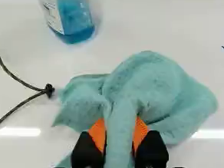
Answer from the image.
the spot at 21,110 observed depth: 22.5 cm
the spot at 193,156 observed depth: 18.0 cm
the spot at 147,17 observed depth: 34.2 cm
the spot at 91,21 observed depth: 29.2 cm
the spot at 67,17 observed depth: 26.7 cm
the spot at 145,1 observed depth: 37.6 cm
